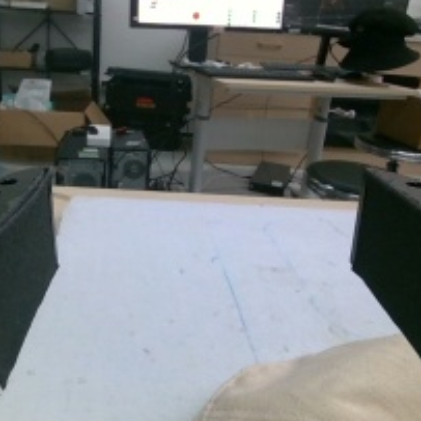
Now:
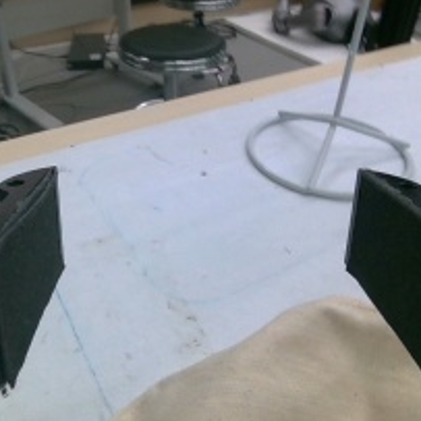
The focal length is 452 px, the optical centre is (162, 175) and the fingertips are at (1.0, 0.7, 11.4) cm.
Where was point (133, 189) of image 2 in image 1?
[311, 245]
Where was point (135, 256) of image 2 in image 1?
[305, 288]
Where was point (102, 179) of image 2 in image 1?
[285, 231]
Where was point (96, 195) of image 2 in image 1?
[277, 241]
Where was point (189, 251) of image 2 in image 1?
[357, 300]
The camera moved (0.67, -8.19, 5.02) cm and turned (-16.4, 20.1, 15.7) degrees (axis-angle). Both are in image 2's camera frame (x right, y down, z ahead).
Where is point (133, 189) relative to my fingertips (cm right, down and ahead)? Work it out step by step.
Match in image 1: (311, 245)
Lens distortion: small
With the camera's turn undone = (311, 245) rotated by (16.4, -20.1, -15.7) degrees = (144, 95)
Shift in y = 95 − 189 = -94 px
Pixels from centre = 95 − 175 = -80 px
Depth = (focal length × move down − pixels from centre × move ahead) / shift = (452 × (-8.19) − (-80) × 5.02) / (-94) = (-3701.88 − (-401.6)) / (-94) = -3300.28 / (-94) = 35.1 cm
Right of the camera = (x − centre x) × depth / focal length = (133 − 162) × 35.1 / 452 = -2.3 cm
Down from the camera = (y − centre y) × depth / focal length = (189 − 175) × 35.1 / 452 = 1.1 cm
Offset = (right, down, depth) − fingertips = (-2.3, 1.1, 35.1) − (1.0, 0.7, 11.4) = (-3.3, 0.4, 23.7) cm
Between the fingers? no
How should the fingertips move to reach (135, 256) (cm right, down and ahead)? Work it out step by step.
Match in image 1: (305, 288)
Lens distortion: small
With the camera's turn undone = (305, 288) rotated by (16.4, -20.1, -15.7) degrees = (148, 136)
Shift in y = 136 − 256 = -120 px
Pixels from centre = 136 − 175 = -39 px
Depth = (focal length × move down − pixels from centre × move ahead) / shift = (452 × (-8.19) − (-39) × 5.02) / (-120) = (-3701.88 − (-195.78)) / (-120) = -3506.1 / (-120) = 29.2 cm
Right of the camera = (x − centre x) × depth / focal length = (135 − 162) × 29.2 / 452 = -1.7 cm
Down from the camera = (y − centre y) × depth / focal length = (256 − 175) × 29.2 / 452 = 5.2 cm
Offset = (right, down, depth) − fingertips = (-1.7, 5.2, 29.2) − (1.0, 0.7, 11.4) = (-2.7, 4.5, 17.8) cm
Between the fingers? no
